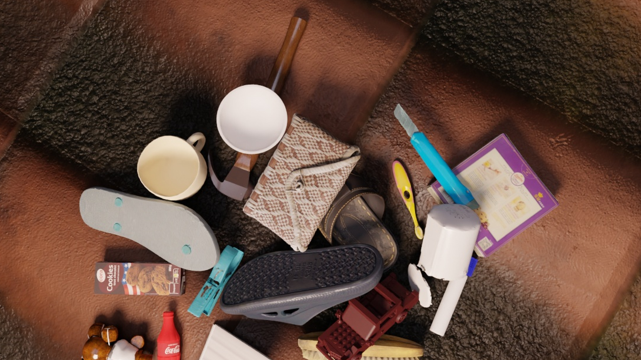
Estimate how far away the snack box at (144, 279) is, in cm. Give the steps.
Endpoints: (94, 278), (184, 279)
Real span ~ 14.8 cm
Span in the image = sqrt((184 - 94)**2 + (279 - 278)**2) = 90 px
Focal length ~ 540 px
Distance from the camera = focal length * real span / span in the image = 540 * 14.8 / 90 = 88.8 cm
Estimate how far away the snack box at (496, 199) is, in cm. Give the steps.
Endpoints: (436, 203), (515, 146)
Real span ~ 15.5 cm
Span in the image = sqrt((515 - 436)**2 + (203 - 146)**2) = 97 px
Distance from the camera = focal length * real span / span in the image = 540 * 15.5 / 97 = 86.3 cm
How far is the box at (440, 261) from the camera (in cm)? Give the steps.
Endpoints: (460, 204), (424, 307)
Real span ~ 16.9 cm
Span in the image = sqrt((460 - 424)**2 + (307 - 204)**2) = 109 px
Distance from the camera = focal length * real span / span in the image = 540 * 16.9 / 109 = 83.7 cm
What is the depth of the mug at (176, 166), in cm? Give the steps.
Endpoints: (136, 167), (207, 167)
Real span ~ 11.4 cm
Span in the image = 207 - 136 = 71 px
Distance from the camera = focal length * real span / span in the image = 540 * 11.4 / 71 = 86.7 cm
